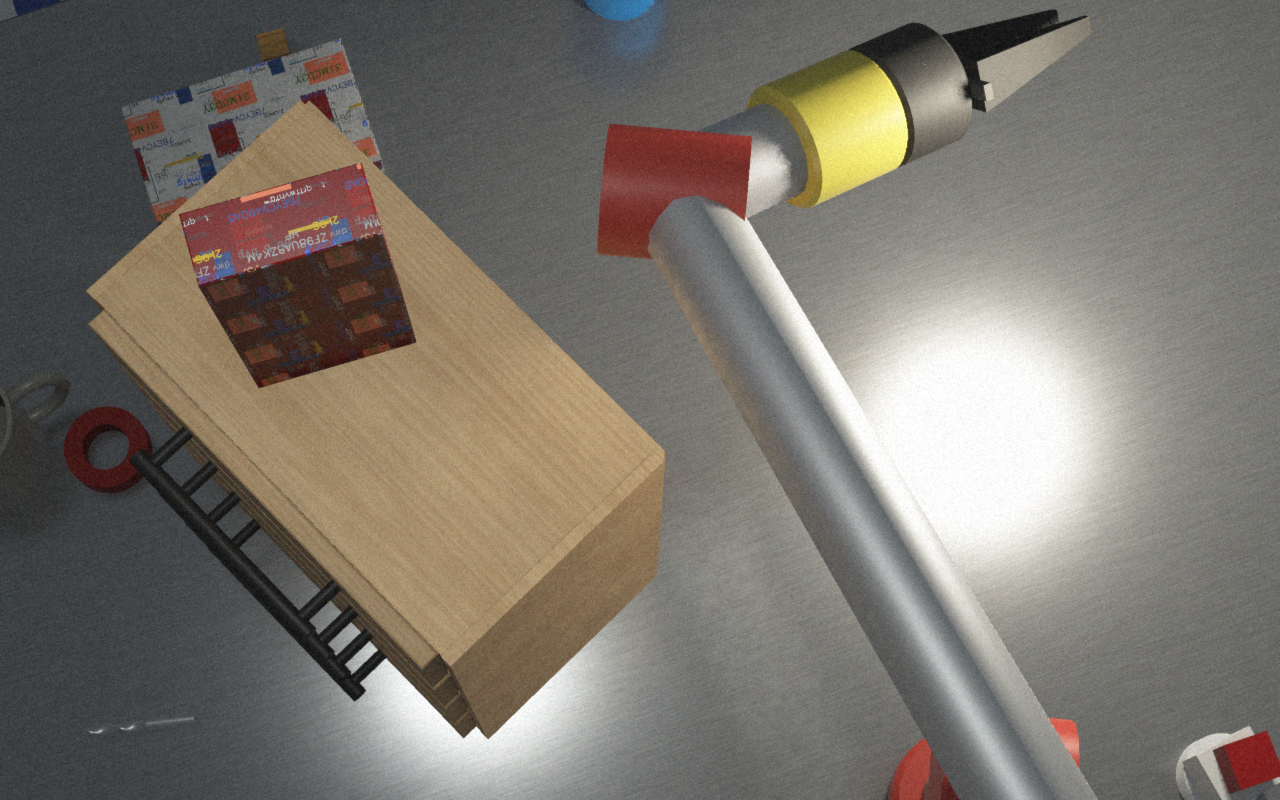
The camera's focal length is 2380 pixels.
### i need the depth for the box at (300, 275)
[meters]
around 1.15 metres

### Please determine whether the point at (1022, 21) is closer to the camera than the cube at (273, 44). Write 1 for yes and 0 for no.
1

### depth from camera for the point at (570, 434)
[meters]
around 1.30 metres

